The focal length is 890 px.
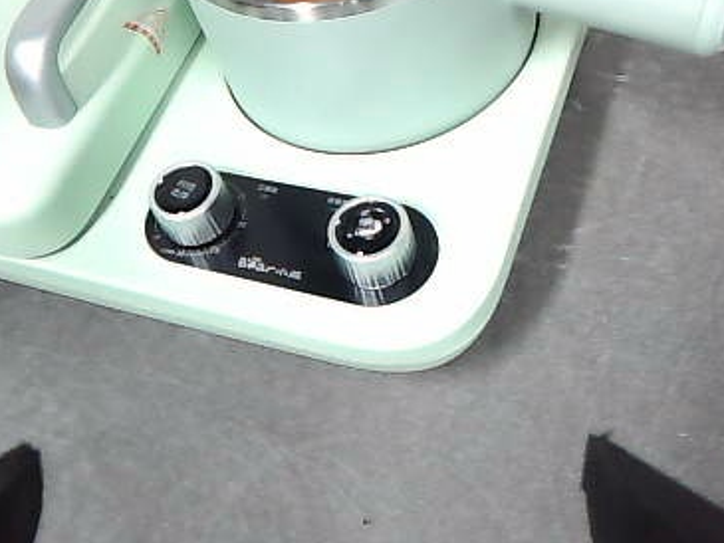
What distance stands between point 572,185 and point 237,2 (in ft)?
0.616

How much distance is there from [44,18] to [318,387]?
20.1cm

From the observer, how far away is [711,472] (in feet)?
1.162

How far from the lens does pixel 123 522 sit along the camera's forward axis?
1.260ft

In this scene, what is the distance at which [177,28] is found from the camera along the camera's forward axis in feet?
1.438

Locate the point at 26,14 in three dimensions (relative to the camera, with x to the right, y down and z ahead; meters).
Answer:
(-0.146, -0.112, 0.382)

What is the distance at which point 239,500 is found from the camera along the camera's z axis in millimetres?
380

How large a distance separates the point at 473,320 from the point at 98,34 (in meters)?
0.217

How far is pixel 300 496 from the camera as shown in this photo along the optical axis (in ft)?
1.236

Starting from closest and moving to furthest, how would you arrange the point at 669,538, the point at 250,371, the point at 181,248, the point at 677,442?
the point at 669,538
the point at 677,442
the point at 181,248
the point at 250,371

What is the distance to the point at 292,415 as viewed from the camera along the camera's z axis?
398 mm

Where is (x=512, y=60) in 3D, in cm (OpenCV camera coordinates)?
(6.5, -9.2, 39.2)

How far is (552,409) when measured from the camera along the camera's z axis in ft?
1.242

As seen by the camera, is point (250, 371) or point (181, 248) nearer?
point (181, 248)

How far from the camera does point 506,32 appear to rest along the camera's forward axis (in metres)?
0.375

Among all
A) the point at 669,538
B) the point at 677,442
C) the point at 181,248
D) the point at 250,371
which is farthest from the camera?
the point at 250,371

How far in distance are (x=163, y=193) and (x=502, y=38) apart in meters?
0.158

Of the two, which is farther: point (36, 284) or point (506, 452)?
point (36, 284)

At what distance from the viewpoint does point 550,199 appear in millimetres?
434

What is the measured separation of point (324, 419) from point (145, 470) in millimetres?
83

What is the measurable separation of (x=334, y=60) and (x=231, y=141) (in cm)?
8.5

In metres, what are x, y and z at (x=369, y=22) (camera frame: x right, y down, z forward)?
(0.003, -0.094, 0.335)
